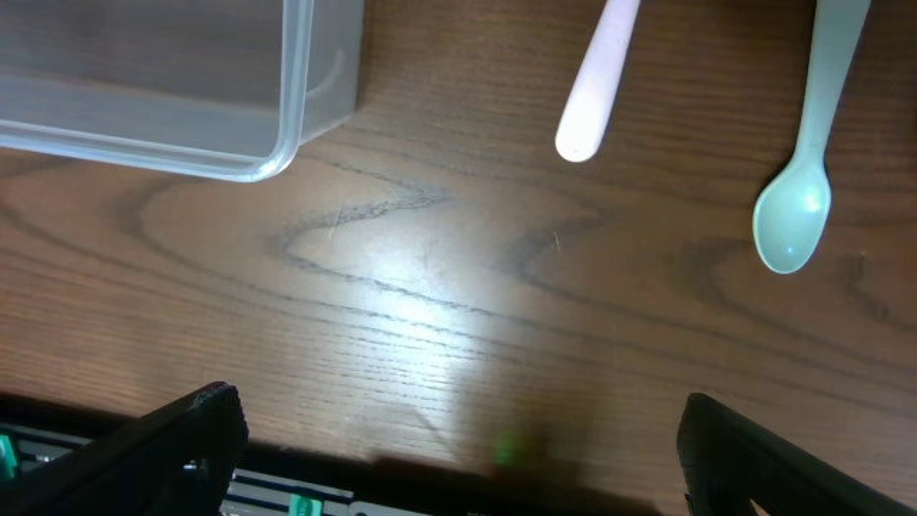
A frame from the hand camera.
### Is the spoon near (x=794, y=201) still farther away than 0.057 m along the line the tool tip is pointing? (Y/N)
Y

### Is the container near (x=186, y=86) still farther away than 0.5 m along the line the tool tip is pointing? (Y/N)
N

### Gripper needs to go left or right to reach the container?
Left

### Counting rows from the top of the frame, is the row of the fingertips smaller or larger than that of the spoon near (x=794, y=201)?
Larger

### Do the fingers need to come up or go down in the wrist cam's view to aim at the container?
Up

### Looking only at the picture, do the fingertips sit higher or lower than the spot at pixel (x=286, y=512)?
Higher

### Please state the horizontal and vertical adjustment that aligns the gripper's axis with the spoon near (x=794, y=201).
Right: 0.163 m, up: 0.003 m

